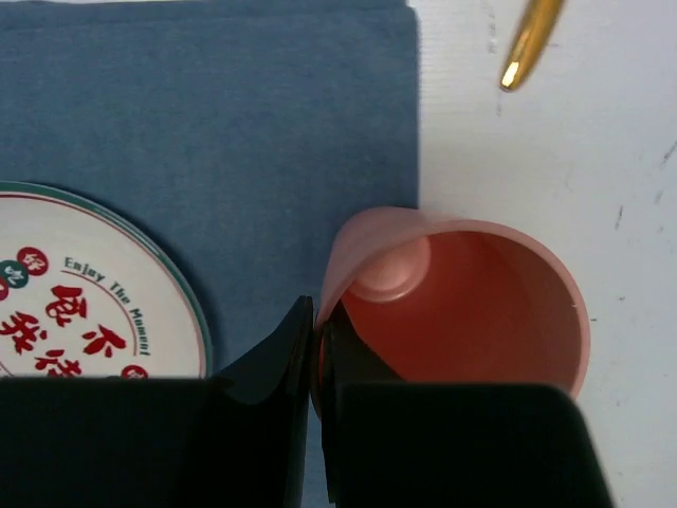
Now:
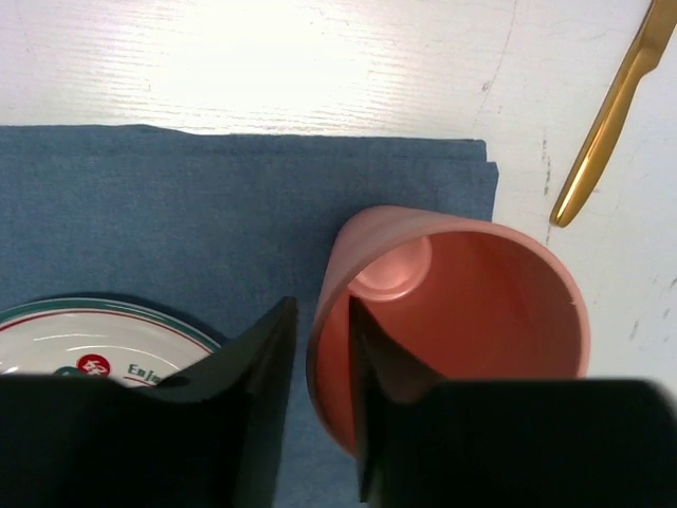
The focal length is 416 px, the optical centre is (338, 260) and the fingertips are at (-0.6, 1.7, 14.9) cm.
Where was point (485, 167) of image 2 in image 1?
[401, 15]
